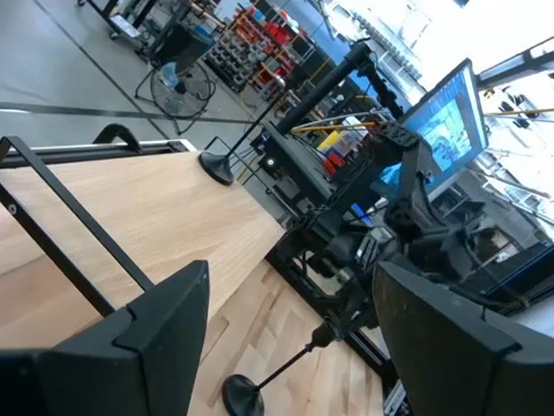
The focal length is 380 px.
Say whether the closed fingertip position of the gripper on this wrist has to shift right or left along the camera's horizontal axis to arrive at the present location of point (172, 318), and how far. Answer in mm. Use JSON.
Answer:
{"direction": "left", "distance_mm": 26}

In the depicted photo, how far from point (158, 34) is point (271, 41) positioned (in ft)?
3.564

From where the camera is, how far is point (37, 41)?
229.6 cm

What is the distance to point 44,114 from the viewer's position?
190.3 cm

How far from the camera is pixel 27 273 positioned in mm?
343

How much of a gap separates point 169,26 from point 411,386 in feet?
11.692

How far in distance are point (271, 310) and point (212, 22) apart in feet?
11.452

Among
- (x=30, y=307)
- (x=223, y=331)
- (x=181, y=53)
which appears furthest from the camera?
(x=181, y=53)

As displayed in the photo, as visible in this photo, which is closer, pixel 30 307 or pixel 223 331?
pixel 30 307

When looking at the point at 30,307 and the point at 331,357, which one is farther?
the point at 331,357

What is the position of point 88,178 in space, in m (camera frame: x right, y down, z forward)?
(-0.215, -0.033, 0.414)

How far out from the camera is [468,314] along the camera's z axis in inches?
2.90

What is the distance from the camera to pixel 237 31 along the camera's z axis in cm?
364.0

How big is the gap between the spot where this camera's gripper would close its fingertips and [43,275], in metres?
0.341

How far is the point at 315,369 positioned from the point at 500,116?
414.1cm

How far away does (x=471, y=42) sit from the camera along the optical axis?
145.94 inches

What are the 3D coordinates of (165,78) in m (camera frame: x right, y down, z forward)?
(-0.913, -1.060, 3.017)

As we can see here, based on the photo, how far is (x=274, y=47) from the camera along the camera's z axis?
3.690 m

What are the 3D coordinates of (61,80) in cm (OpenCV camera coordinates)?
(-131.7, -78.0, 221.8)

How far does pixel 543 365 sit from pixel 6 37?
9.186 feet

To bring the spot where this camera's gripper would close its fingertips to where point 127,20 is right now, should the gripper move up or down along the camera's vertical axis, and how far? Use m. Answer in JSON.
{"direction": "up", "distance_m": 1.677}

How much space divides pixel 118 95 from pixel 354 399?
257.8 centimetres

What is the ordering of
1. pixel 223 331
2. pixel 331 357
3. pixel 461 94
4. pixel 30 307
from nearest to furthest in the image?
pixel 30 307 → pixel 223 331 → pixel 331 357 → pixel 461 94

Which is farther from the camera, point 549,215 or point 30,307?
point 549,215

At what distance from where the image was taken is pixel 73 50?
8.373 feet

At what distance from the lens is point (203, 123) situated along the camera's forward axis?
324.2 centimetres

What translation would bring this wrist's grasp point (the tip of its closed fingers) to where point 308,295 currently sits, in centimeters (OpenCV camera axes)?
(6.3, 17.0, 70.7)
